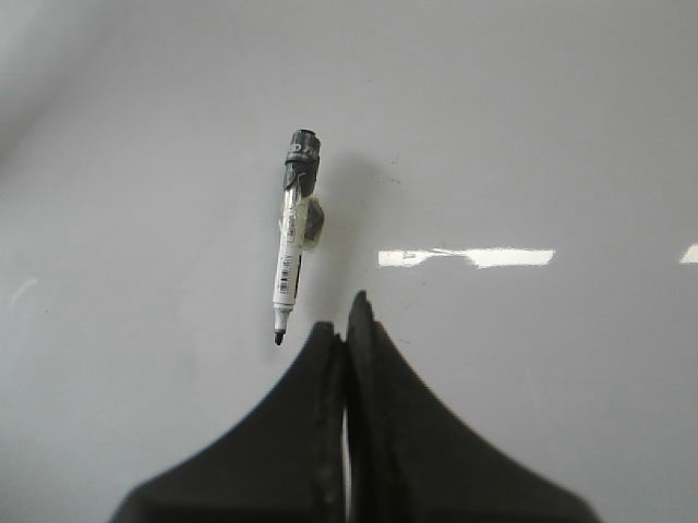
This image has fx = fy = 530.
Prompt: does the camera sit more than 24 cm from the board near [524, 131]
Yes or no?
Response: yes

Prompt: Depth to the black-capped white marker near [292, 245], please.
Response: approximately 34 cm

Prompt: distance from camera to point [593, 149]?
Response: approximately 37 cm

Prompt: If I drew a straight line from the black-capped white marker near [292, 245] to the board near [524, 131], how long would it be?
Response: approximately 18 cm

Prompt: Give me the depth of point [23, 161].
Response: approximately 37 cm

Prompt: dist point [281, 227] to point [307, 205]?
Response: approximately 2 cm

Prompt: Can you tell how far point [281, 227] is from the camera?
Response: approximately 35 cm

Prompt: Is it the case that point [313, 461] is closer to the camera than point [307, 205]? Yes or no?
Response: yes

